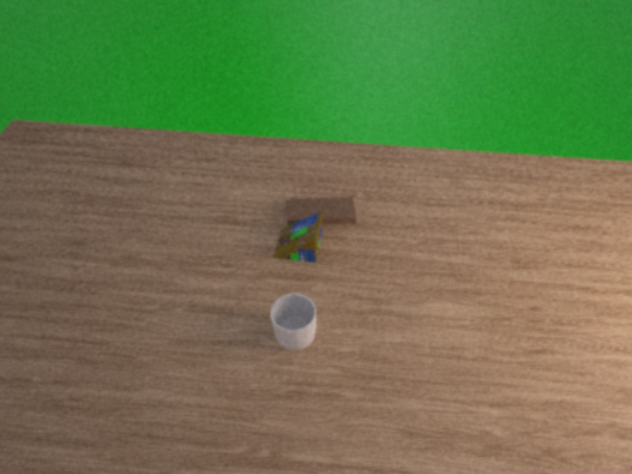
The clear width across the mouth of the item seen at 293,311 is 6 centimeters.
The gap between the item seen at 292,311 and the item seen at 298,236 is 12 centimeters.
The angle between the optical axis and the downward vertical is 44 deg.
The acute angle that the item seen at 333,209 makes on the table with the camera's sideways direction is 3 deg.
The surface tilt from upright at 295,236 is 53 deg.
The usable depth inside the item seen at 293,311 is 6 centimeters.
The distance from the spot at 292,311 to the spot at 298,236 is 15 centimeters.
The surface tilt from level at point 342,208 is 0 deg.
